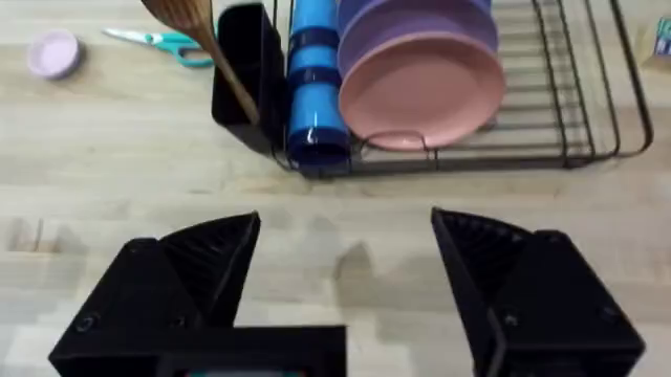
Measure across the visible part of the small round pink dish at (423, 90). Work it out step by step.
Physical size ≈ 17.2 cm
Edges: (341, 91), (504, 91)
Size in the image = 504 − 341 = 163 px
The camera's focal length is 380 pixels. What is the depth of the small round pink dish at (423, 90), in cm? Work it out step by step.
Depth = focal length × physical size ÷ size in the image = 380 × 17.2 ÷ 163 = 40.1 cm
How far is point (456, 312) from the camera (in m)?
0.450
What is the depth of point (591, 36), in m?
0.539
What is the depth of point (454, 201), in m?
0.487
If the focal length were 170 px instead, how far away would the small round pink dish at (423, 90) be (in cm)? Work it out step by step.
Depth = focal length × physical size ÷ size in the image = 170 × 17.2 ÷ 163 = 17.9 cm
